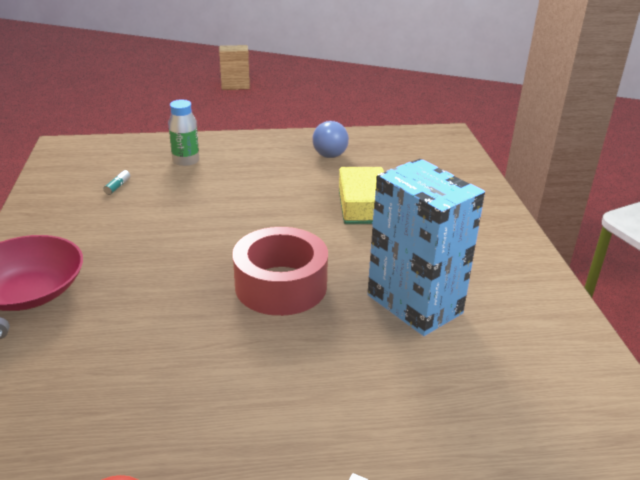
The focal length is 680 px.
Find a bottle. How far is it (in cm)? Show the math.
Location: (183, 134)
Opposite edges: (180, 100), (186, 165)
Size in the image = sqrt((186 - 180)^2 + (165 - 100)^2) = 65 px
Actual size ≈ 10.0 cm
Distance = focal length * actual size / size in the image = 680 * 10.0 / 65 = 104.6 cm
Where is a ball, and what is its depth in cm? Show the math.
Location: (330, 139)
Opposite edges: (312, 139), (348, 139)
Size in the image = 348 - 312 = 36 px
Actual size ≈ 5.6 cm
Distance = focal length * actual size / size in the image = 680 * 5.6 / 36 = 105.8 cm
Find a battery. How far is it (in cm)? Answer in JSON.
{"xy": [116, 182], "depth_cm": 96.9}
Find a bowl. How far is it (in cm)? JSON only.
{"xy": [36, 270], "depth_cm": 80.4}
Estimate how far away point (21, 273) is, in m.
0.799
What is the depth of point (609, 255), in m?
2.432
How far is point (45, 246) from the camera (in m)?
0.812
